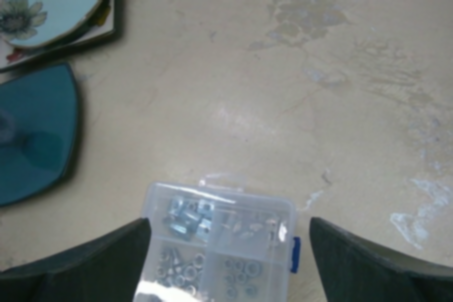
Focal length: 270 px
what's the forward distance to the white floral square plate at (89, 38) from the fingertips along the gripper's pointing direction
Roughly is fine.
30 centimeters
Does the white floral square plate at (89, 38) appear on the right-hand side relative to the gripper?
no
